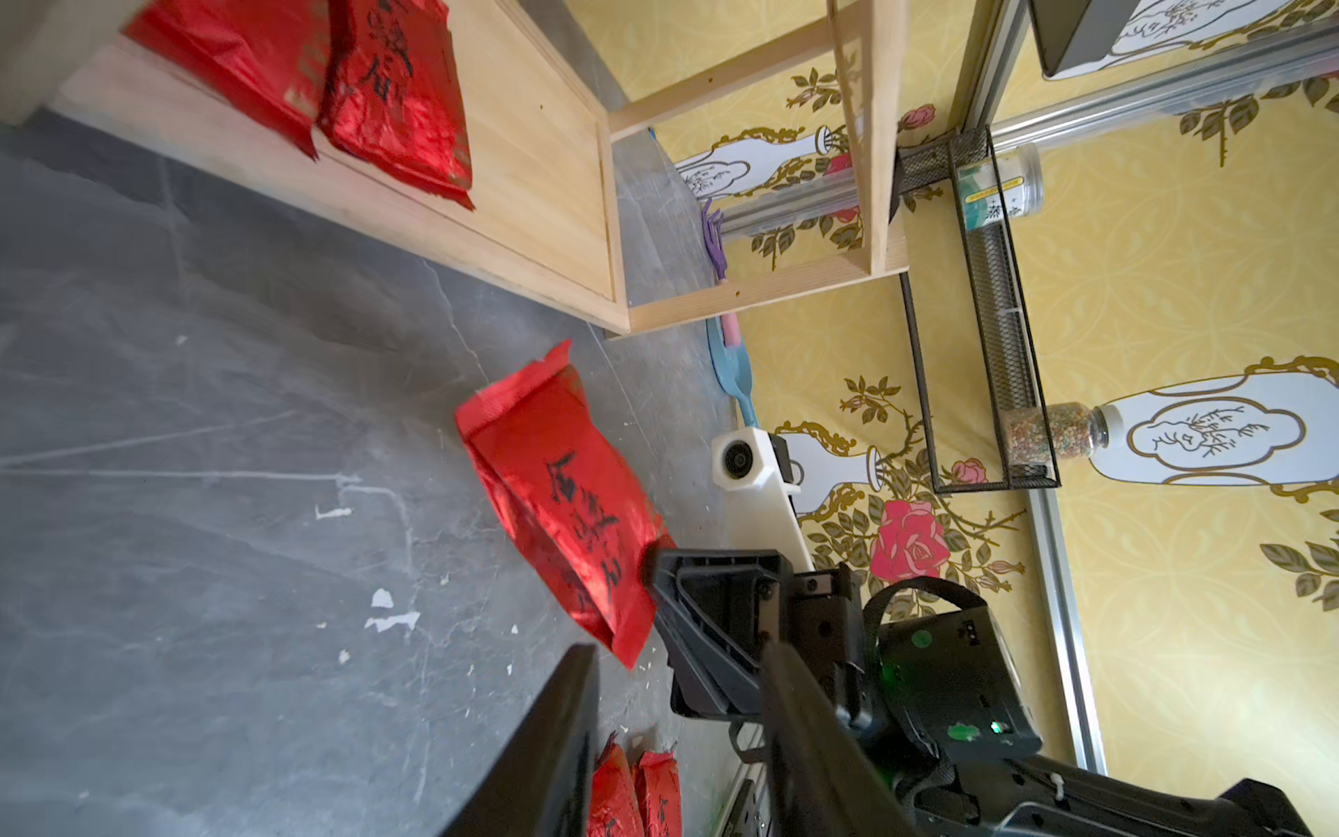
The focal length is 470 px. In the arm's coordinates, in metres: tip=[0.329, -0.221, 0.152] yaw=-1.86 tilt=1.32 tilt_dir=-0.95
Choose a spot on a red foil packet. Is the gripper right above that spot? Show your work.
Red foil packet: pixel (392, 109)
Going straight down, the gripper lands at: (243, 652)
Offset right in the image ≈ -0.027 m (measured in the arm's xy plane; from this camera angle, the point appears right of the landing spot)
Offset up in the image ≈ 0.178 m
Image right, in the arm's axes = (cos(yaw), sin(yaw)) = (cos(-1.86), sin(-1.86)) = (-0.285, -0.958)
Image up, in the arm's axes = (-sin(yaw), cos(yaw)) = (0.958, -0.285)
Move = offset right × image right + offset up × image up = -0.027 × (-0.285, -0.958) + 0.178 × (0.958, -0.285) = (0.178, -0.025) m
Target = tip + move = (0.329, -0.221) + (0.178, -0.025) = (0.507, -0.246) m
Length of the move = √(0.178² + (-0.025)²) = 0.180 m
Lined up (within 0.02 m)? 0.180 ≥ 0.02, so no
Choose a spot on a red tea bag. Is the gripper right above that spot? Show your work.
Red tea bag: pixel (253, 47)
Going straight down, the gripper lands at: (243, 652)
Offset right in the image ≈ -0.064 m (measured in the arm's xy plane; from this camera angle, the point appears right of the landing spot)
Offset up in the image ≈ 0.157 m
Image right, in the arm's axes = (cos(yaw), sin(yaw)) = (cos(-1.86), sin(-1.86)) = (-0.285, -0.958)
Image up, in the arm's axes = (-sin(yaw), cos(yaw)) = (0.958, -0.285)
Move = offset right × image right + offset up × image up = -0.064 × (-0.285, -0.958) + 0.157 × (0.958, -0.285) = (0.169, 0.017) m
Target = tip + move = (0.329, -0.221) + (0.169, 0.017) = (0.498, -0.204) m
Length of the move = √(0.169² + 0.017²) = 0.170 m
Lined up (within 0.02 m)? 0.170 ≥ 0.02, so no
